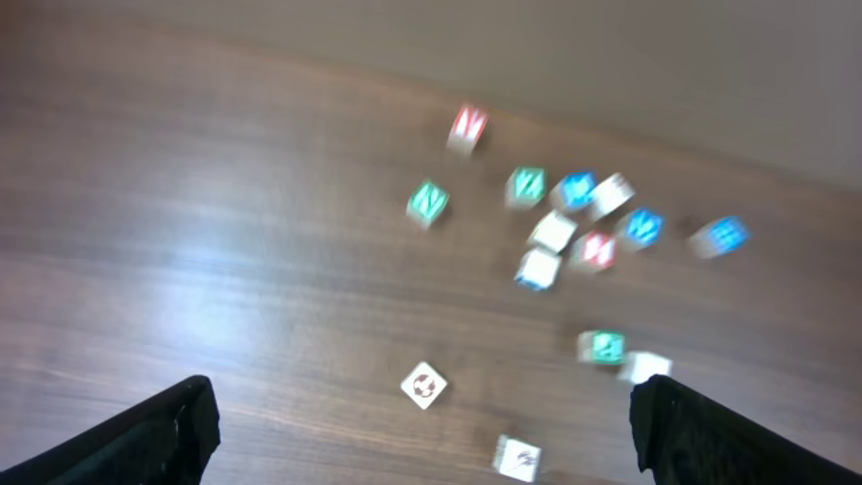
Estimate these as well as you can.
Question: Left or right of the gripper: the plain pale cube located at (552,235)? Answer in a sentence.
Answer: For alignment with the plain pale cube located at (552,235), the direction of travel is right.

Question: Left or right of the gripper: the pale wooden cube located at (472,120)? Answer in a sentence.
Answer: For alignment with the pale wooden cube located at (472,120), the direction of travel is right.

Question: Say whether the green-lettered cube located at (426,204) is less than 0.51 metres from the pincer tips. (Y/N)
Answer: Y

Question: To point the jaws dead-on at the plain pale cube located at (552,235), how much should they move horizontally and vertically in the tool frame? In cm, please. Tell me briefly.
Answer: Move the gripper 12.3 centimetres right and 11.7 centimetres down.

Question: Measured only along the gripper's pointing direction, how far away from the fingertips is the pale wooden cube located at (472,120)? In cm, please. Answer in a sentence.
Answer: For the fingertips to be even with the pale wooden cube located at (472,120), the arm must advance 41.0 centimetres.

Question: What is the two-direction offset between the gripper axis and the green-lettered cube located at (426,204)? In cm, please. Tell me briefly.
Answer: Move 0.6 centimetres left and 8.8 centimetres down.

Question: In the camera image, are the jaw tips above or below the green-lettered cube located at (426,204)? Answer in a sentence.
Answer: The jaw tips appear below the green-lettered cube located at (426,204) in the camera image.

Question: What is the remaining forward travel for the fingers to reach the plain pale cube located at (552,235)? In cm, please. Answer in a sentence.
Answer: The forward distance from the fingertips along the approach axis to the plain pale cube located at (552,235) is 33.5 centimetres.

